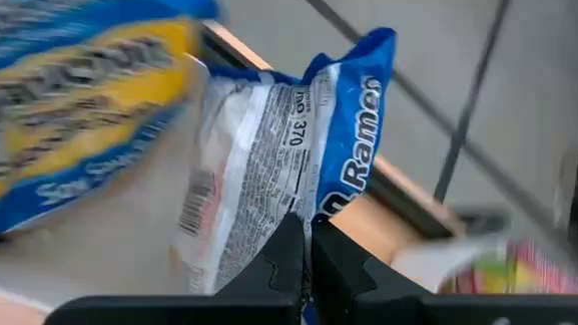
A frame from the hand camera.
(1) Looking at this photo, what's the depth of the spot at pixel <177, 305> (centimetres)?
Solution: 3.4
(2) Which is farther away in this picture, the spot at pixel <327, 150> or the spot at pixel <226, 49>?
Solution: spot at pixel <226, 49>
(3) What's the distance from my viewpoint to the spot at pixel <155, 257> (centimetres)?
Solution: 20.5
